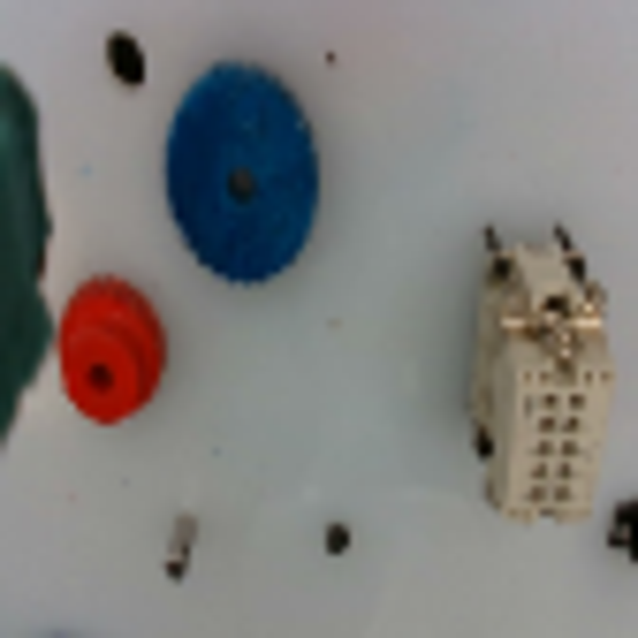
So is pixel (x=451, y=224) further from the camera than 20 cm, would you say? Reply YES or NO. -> YES
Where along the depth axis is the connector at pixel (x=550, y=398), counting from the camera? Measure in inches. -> Looks like 8.6 in.
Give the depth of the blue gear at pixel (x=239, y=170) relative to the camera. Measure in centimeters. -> It's about 27.5 cm away.
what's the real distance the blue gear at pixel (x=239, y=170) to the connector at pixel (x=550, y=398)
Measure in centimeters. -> Best guess: 17.8 cm.
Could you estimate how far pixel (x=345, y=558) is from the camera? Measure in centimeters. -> 36.6 cm or so.
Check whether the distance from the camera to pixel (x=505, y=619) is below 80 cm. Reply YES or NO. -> YES
